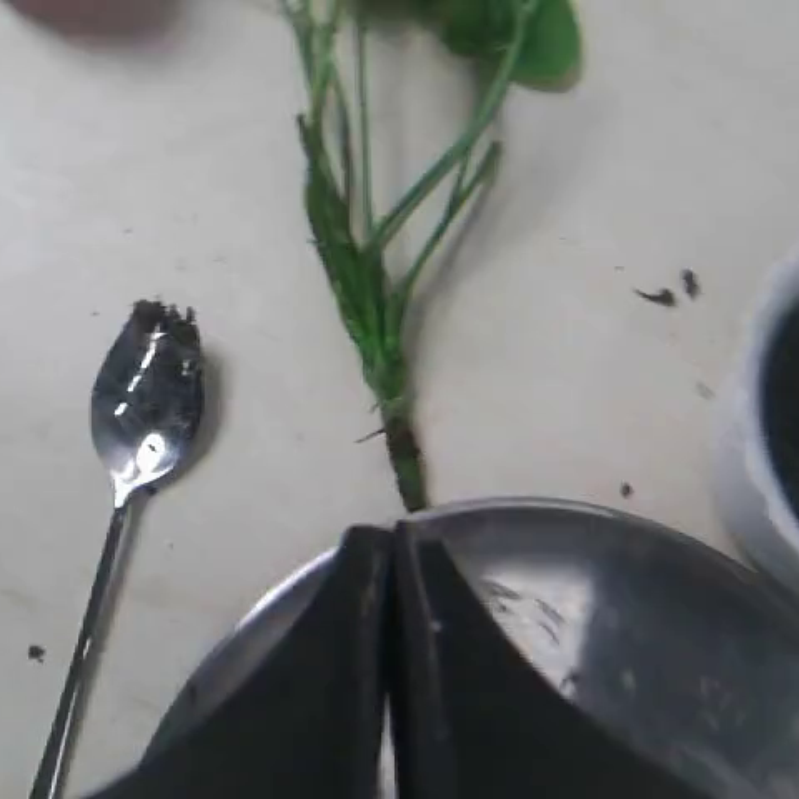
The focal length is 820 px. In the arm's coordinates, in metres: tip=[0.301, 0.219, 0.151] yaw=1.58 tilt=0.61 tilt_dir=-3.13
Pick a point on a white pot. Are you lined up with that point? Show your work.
White pot: at (774, 483)
Going straight down, the gripper lands at: (383, 577)
Gap right in the image ~ 0.101 m
Gap up in the image ~ 0.026 m
Image right, in the arm's axes = (cos(yaw), sin(yaw)) = (cos(1.58), sin(1.58)) = (-0.009, 1.000)
Image up, in the arm's axes = (-sin(yaw), cos(yaw)) = (-1.000, -0.009)
Move = gap right * image right + gap up * image up = 0.101 * (-0.009, 1.000) + 0.026 * (-1.000, -0.009) = (-0.027, 0.101) m
Target = tip + move = (0.301, 0.219) + (-0.027, 0.101) = (0.274, 0.320) m
Distance to move = sqrt((-0.027)**2 + 0.101**2) = 0.105 m
Lined up (within 0.02 m)? 0.105 >= 0.02, so no
